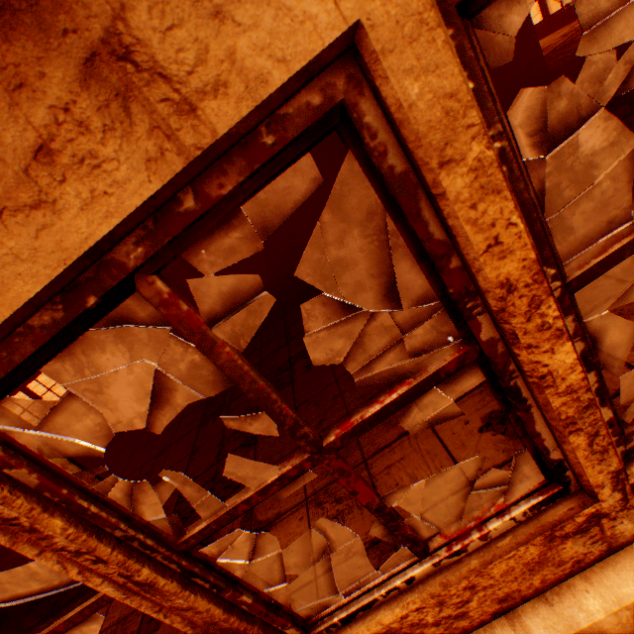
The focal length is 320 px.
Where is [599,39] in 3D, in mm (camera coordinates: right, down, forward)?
(6472, -6359, 7254)

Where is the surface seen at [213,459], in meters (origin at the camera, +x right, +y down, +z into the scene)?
(-1.22, 1.67, 3.73)

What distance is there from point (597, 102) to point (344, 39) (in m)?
6.47

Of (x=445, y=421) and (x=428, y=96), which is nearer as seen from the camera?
(x=428, y=96)

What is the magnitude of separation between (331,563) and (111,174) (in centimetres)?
232

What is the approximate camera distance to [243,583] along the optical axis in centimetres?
114

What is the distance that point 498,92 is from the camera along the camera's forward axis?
24.4 feet

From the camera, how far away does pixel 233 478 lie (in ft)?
10.5

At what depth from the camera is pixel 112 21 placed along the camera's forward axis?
0.48 metres

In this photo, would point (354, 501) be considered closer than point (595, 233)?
Yes

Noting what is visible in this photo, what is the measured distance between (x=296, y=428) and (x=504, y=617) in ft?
4.23

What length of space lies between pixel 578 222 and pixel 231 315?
6932mm

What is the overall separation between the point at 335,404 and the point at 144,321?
7021 mm

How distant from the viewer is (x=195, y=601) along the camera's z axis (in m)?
1.02

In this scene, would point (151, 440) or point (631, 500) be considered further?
point (151, 440)

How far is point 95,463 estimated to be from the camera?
20.7ft

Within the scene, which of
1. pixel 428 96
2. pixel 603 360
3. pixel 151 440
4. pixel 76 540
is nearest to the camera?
pixel 428 96

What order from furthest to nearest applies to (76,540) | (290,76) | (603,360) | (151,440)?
(151,440), (603,360), (76,540), (290,76)

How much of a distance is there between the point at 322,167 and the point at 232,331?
4431 millimetres

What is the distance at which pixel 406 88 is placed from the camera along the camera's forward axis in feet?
1.87

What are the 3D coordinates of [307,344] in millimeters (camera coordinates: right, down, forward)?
(-134, 388, 4520)

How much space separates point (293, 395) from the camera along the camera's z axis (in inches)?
146

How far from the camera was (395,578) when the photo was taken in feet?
4.07
